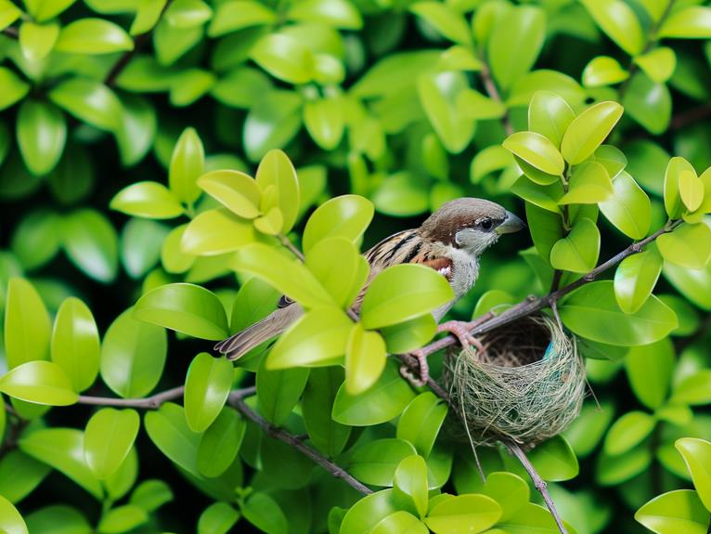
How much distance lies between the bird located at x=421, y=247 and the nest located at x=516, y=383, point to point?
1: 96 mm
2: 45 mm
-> 1
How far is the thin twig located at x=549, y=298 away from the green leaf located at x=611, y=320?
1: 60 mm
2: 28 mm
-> 2
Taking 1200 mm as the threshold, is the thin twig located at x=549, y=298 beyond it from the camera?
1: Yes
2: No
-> 2
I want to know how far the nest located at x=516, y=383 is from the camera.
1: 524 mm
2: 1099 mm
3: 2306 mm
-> 1
